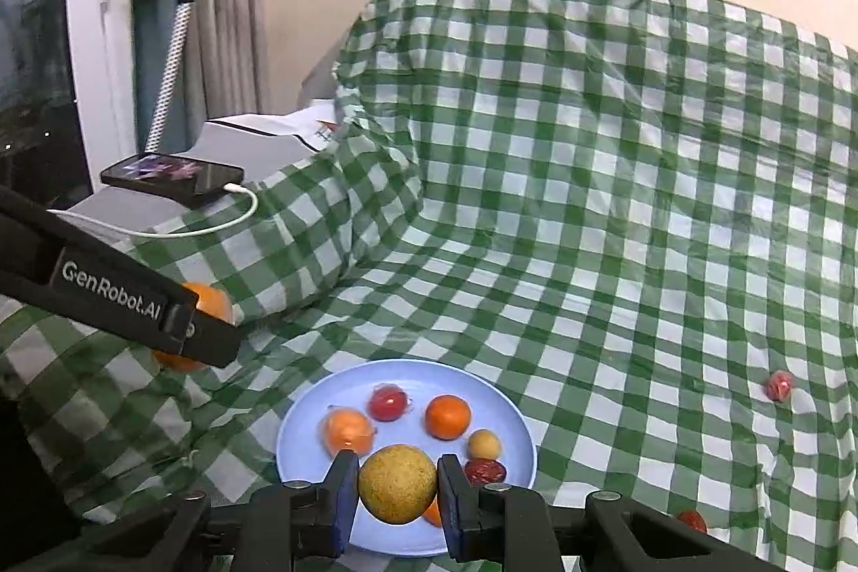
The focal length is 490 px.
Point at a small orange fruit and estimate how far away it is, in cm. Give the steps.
Location: (346, 429)
Opposite edges: (321, 432), (374, 431)
Size in pixels = √((374 - 321)² + (432 - 431)²) = 53 px
Physical size ≈ 4.1 cm
Depth = focal length · physical size / size in pixels = 490 · 4.1 / 53 = 37.9 cm
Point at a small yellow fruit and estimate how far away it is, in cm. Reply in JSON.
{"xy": [485, 444], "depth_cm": 37.5}
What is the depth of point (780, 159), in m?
0.493
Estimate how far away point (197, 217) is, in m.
0.425
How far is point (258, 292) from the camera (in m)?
0.452
